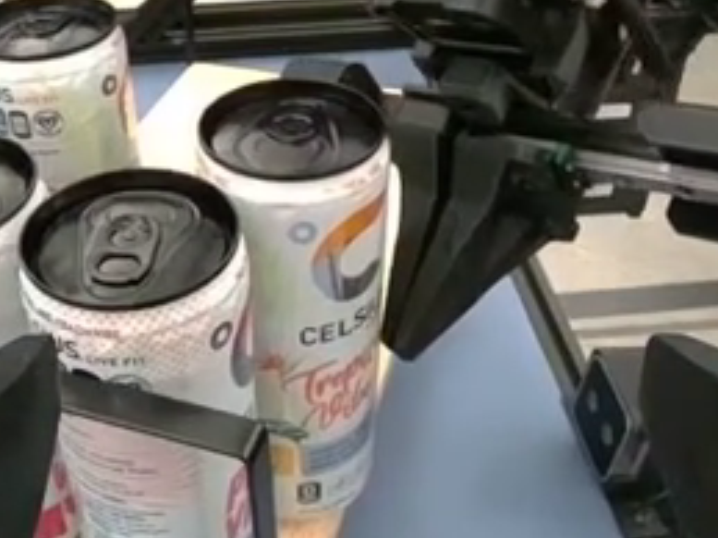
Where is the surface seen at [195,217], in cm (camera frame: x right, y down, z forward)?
(-4.2, -1.3, 22.2)

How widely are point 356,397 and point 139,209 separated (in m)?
0.115

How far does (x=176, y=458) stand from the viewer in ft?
0.754

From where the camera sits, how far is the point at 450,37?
306mm

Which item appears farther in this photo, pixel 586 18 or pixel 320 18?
pixel 320 18

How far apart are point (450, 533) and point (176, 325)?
0.747 feet

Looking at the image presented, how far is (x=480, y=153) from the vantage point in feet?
1.043

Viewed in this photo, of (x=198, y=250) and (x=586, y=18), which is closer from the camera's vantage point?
(x=198, y=250)

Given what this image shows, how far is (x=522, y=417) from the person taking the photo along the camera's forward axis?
44.2cm

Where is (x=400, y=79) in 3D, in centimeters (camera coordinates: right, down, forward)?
(3.0, -14.7, 69.2)

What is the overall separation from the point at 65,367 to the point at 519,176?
17.1cm

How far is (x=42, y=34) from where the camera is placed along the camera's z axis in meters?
0.295

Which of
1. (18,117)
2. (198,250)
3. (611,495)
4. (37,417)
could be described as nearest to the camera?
(37,417)

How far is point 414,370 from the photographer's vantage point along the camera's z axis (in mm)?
464

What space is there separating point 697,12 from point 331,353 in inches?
7.23

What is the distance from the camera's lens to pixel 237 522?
0.861 ft

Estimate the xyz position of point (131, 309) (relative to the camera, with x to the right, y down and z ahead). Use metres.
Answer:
(-0.051, 0.009, 0.196)

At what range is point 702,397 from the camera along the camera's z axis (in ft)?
0.323

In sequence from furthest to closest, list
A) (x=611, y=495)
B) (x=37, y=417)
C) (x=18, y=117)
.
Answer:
(x=611, y=495) → (x=18, y=117) → (x=37, y=417)

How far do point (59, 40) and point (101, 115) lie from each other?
0.114ft

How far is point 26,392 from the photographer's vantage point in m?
0.091

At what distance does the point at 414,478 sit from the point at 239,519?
0.160 meters

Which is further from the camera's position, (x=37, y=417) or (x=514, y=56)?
(x=514, y=56)
